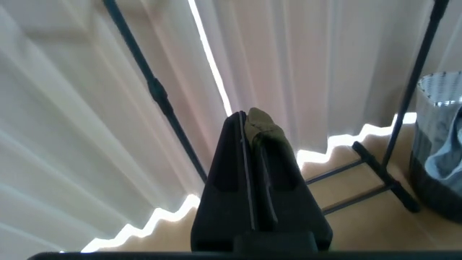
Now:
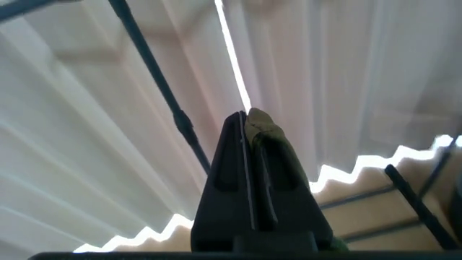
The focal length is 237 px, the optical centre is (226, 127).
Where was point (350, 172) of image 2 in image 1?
[324, 152]
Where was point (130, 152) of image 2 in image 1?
[106, 138]
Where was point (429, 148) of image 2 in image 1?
[390, 124]
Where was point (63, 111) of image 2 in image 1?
[33, 98]
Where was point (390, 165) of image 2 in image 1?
[356, 142]
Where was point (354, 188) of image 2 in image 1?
[327, 166]
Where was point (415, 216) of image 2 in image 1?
[381, 183]
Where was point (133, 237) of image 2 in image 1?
[114, 237]
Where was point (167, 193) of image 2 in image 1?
[147, 184]
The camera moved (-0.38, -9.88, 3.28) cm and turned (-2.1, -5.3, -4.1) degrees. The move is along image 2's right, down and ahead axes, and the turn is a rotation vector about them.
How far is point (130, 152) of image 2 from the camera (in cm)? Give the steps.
Match in image 1: (106, 138)
Lens distortion: small
Without the rotation = (106, 138) rotated by (2.1, 5.3, 4.1) degrees = (132, 122)
Shift in y = 122 - 152 = -30 px
Pixels from centre = 122 - 127 = -5 px
Depth = (focal length · move down - pixels from centre · move ahead) / shift = (237 · (-9.88) - (-5) · 3.28) / (-30) = (-2341.56 - (-16.4)) / (-30) = -2325.16 / (-30) = 77.5 cm
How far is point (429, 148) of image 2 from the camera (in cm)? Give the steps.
Match in image 1: (390, 124)
Lens distortion: too large to triangulate
Estimated depth ≈ 108.1 cm
